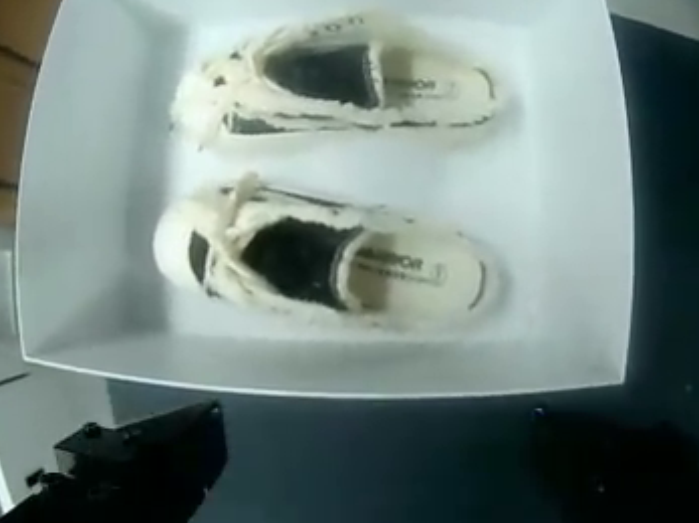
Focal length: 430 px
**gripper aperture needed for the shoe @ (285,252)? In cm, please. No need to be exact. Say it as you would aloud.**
seven centimetres

